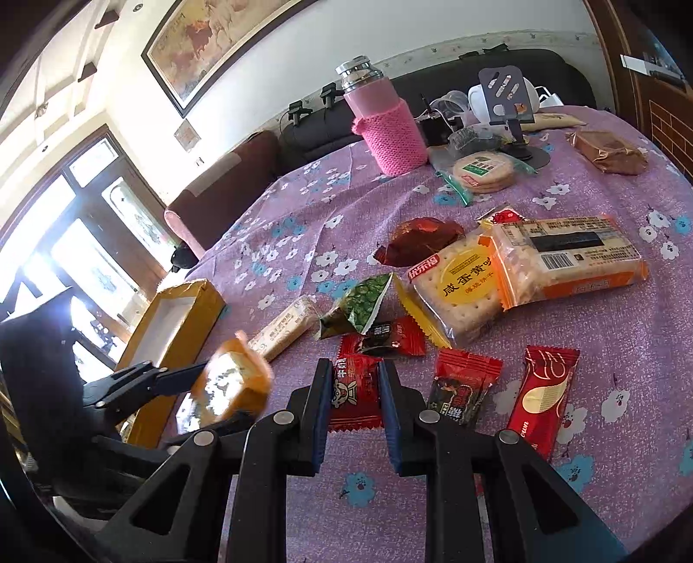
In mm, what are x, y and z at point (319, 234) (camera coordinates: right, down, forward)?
(-43, -79, 326)

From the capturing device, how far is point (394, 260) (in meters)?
0.204

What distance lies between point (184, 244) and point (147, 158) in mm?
1776

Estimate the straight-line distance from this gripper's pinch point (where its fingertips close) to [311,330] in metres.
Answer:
0.109

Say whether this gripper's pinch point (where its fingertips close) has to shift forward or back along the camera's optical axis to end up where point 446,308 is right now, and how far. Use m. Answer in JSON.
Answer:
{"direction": "forward", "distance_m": 0.029}

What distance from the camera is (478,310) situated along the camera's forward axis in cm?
14.7

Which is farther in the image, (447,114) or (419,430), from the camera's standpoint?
(447,114)

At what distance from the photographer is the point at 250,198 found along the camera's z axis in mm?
1518

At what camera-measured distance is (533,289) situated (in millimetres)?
120

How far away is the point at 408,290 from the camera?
0.619ft

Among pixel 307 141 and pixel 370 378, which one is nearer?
pixel 370 378

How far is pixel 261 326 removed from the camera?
0.888 ft

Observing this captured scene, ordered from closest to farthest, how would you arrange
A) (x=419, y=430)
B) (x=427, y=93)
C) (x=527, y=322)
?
(x=419, y=430)
(x=527, y=322)
(x=427, y=93)

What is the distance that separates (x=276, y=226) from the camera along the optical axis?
0.394 meters

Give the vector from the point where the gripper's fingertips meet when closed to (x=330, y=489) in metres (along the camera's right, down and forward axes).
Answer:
(-0.015, 0.080, 0.002)

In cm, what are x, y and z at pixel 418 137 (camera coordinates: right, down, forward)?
(8.9, -22.2, 31.4)

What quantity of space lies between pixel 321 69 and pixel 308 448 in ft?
6.074

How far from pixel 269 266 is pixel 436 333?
0.263m

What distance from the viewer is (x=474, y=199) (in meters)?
0.238

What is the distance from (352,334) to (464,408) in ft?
0.330

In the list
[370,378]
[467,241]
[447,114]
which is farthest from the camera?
[447,114]

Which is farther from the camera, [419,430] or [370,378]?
[370,378]

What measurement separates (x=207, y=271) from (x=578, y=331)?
1.799 feet

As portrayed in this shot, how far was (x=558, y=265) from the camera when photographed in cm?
11.6

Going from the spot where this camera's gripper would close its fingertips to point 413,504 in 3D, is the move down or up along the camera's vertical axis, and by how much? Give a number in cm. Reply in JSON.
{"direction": "down", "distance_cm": 7.2}

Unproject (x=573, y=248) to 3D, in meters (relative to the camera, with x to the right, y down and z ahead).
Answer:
(0.135, -0.030, 0.121)

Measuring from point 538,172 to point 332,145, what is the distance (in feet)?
4.512
